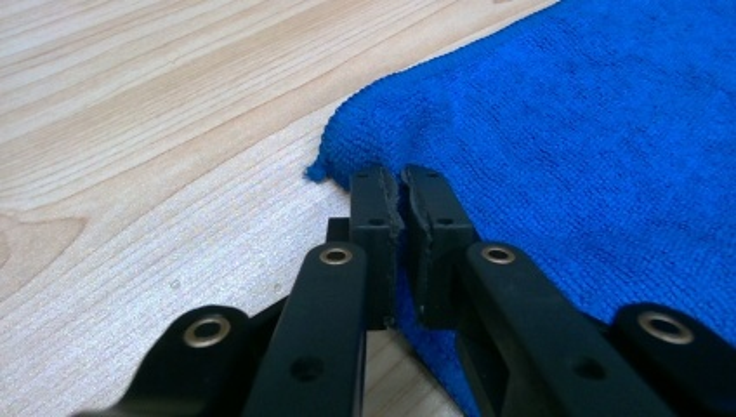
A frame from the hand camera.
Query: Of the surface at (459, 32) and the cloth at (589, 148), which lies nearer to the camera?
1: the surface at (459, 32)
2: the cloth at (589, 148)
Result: 2
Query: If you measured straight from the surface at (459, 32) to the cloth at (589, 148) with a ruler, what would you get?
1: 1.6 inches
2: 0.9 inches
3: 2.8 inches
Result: 3
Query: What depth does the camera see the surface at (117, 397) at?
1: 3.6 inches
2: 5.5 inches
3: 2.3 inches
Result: 1
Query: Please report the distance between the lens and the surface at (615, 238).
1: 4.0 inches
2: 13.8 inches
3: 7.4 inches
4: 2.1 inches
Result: 1
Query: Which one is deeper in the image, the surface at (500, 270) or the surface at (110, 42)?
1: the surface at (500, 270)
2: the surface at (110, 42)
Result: 2
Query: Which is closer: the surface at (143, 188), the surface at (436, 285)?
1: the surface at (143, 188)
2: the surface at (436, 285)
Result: 2
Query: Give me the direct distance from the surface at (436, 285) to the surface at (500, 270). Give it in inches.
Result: 0.6 inches
